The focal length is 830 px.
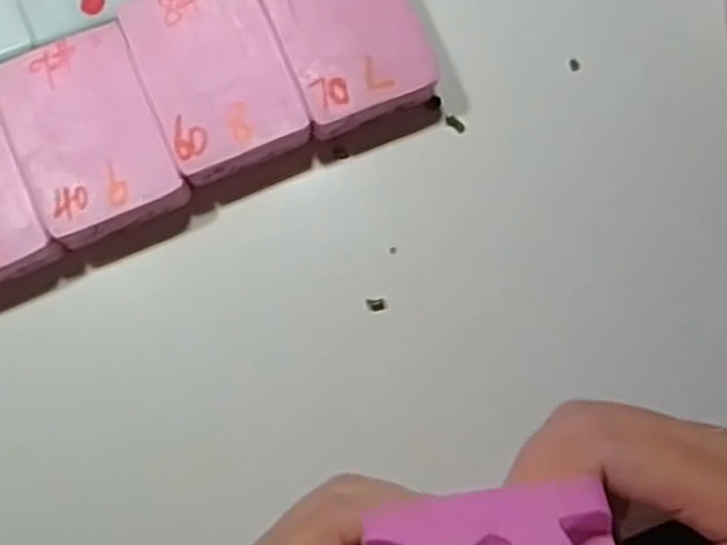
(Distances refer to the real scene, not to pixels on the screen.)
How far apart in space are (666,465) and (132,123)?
0.217 m

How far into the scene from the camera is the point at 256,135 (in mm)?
314

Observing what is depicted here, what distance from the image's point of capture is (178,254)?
0.333m

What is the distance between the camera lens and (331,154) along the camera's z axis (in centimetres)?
33.9

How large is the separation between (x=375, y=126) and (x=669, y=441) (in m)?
0.166

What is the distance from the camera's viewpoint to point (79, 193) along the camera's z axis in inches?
12.09

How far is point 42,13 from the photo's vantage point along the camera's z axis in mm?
335

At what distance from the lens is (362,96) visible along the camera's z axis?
319 mm

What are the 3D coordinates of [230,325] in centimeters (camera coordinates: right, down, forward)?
(-5.5, 2.1, 34.2)

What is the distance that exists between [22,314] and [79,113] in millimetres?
84

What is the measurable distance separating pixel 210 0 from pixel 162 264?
104 millimetres

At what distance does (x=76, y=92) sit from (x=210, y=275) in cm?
8.7

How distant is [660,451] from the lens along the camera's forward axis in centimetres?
24.0

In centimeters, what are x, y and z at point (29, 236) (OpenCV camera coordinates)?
(-12.4, -1.3, 30.4)

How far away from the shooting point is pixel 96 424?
0.339m

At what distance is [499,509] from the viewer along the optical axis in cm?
22.9

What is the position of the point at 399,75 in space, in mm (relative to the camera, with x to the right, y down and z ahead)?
(13, -76, 320)
